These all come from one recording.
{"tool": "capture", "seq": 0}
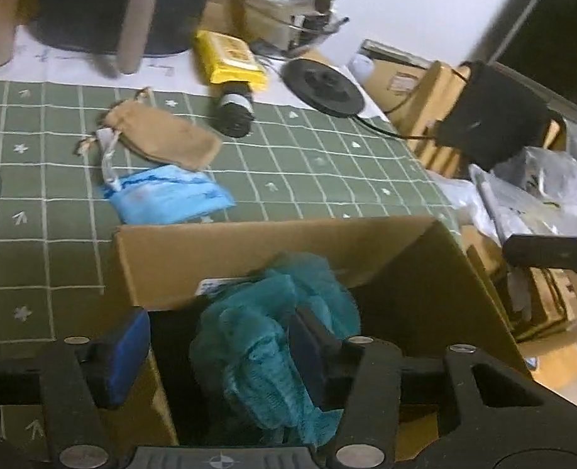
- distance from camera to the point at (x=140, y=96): 56cm
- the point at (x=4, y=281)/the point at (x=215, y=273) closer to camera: the point at (x=215, y=273)
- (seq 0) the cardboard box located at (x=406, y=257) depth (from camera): 39cm
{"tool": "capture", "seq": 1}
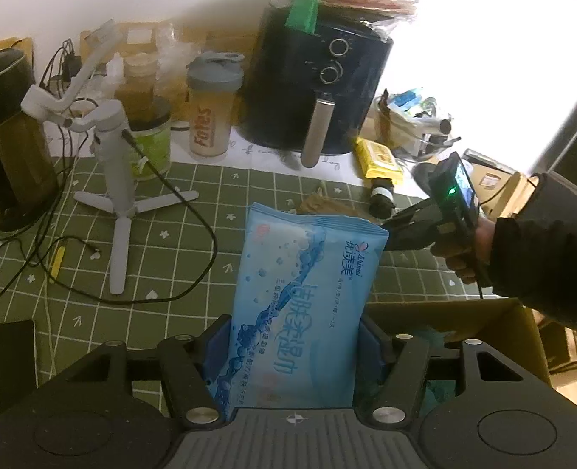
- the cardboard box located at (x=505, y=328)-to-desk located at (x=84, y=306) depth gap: 4cm
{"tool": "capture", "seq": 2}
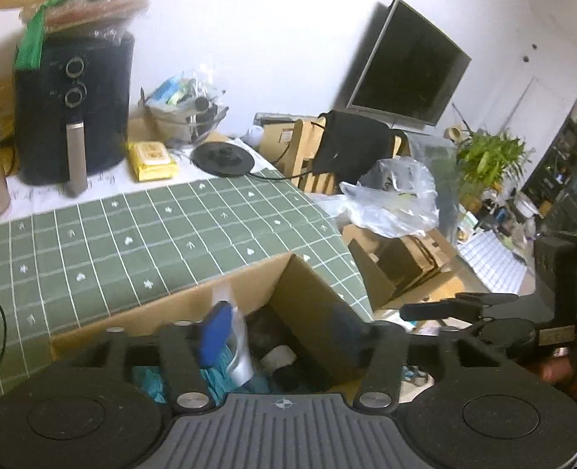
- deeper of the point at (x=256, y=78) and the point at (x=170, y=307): the point at (x=256, y=78)
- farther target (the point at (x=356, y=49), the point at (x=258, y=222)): the point at (x=356, y=49)
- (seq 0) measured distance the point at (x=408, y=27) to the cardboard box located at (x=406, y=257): 100cm
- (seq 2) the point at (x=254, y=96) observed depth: 106cm
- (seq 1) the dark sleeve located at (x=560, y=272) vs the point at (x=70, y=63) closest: the dark sleeve located at (x=560, y=272)
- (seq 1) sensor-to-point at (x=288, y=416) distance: 6cm
